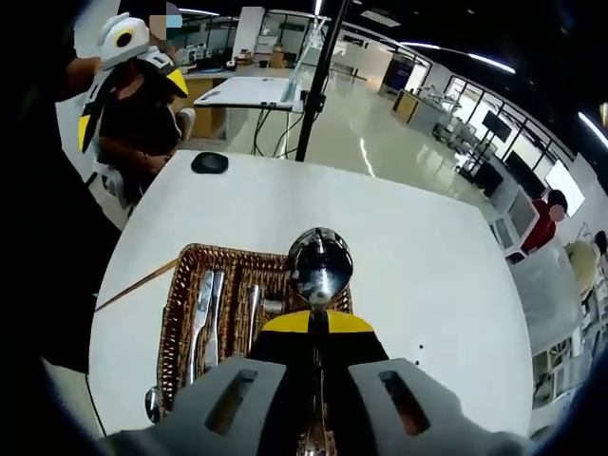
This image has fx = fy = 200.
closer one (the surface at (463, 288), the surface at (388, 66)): the surface at (463, 288)
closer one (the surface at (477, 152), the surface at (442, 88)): the surface at (477, 152)
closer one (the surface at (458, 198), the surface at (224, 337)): the surface at (224, 337)
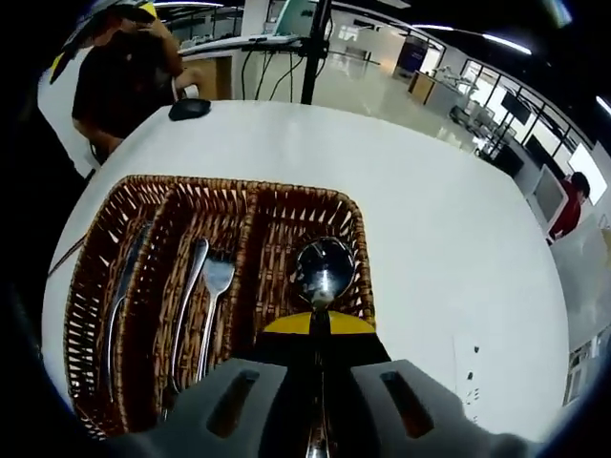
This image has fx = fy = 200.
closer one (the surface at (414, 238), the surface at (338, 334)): the surface at (338, 334)
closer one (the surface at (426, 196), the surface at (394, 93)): the surface at (426, 196)
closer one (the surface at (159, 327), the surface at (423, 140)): the surface at (159, 327)
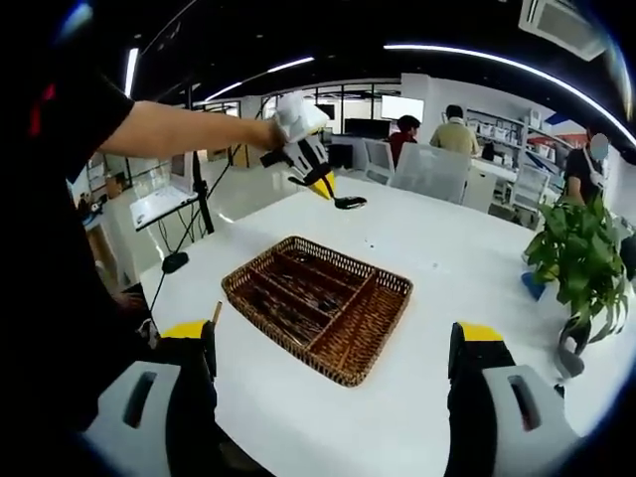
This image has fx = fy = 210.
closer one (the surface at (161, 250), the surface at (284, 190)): the surface at (161, 250)
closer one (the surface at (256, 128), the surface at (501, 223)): the surface at (256, 128)
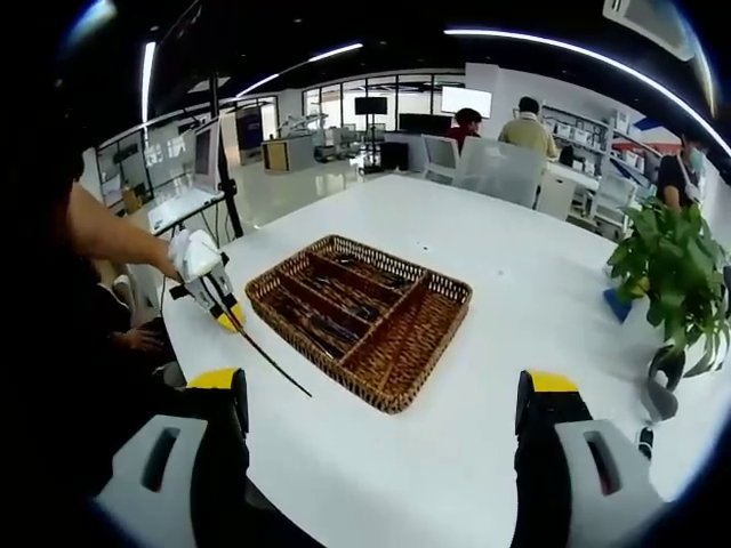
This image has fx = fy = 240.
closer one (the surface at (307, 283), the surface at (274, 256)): the surface at (307, 283)
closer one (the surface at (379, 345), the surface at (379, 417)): the surface at (379, 417)
